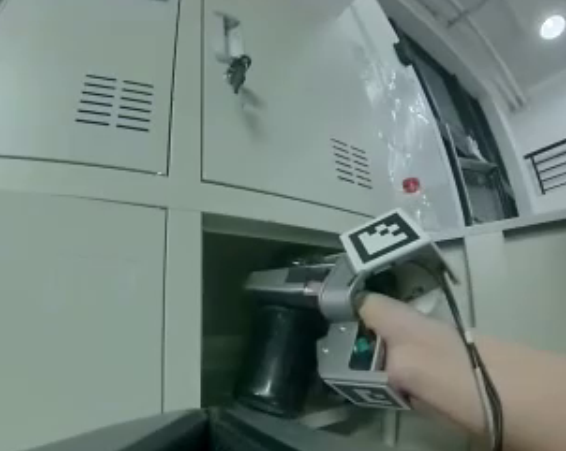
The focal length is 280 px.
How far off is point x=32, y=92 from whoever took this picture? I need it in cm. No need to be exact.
Approx. 18 cm
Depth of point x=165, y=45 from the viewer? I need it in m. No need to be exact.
Approx. 0.28 m
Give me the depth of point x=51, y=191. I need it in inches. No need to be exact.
Approx. 7 in
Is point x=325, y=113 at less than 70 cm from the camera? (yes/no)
Yes
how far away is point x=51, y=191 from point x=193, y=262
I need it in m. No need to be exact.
Approx. 0.13 m
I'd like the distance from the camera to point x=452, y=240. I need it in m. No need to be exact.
Approx. 0.34 m
